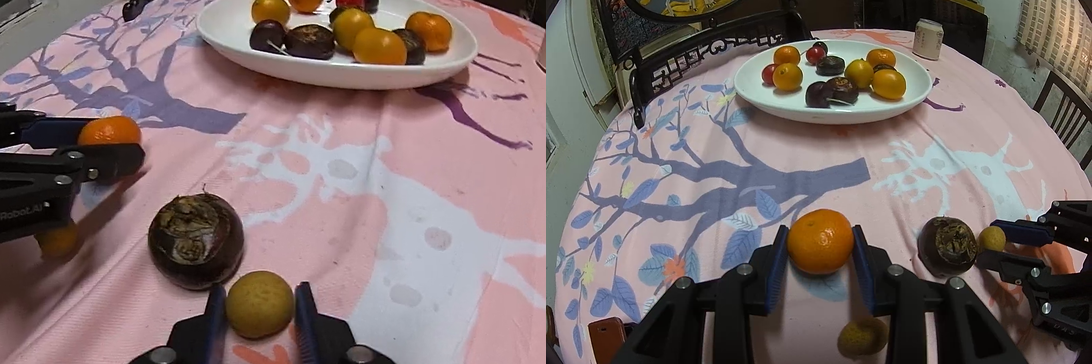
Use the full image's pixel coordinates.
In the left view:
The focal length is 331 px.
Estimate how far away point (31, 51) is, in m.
0.93
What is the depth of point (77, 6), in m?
1.00
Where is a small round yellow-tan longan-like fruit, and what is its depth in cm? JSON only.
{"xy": [259, 303], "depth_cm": 11.2}
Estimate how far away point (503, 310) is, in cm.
11.4
